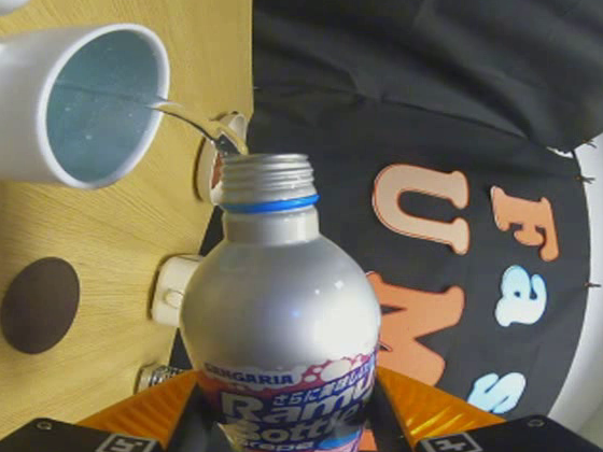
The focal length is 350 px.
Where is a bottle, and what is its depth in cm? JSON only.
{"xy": [283, 308], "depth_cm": 9.2}
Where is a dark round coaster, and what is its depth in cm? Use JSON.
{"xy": [39, 308], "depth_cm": 22.7}
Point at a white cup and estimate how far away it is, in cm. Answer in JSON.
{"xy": [0, 122], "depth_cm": 8.8}
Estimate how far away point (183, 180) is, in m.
0.51
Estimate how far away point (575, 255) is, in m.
0.84
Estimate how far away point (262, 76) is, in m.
0.83
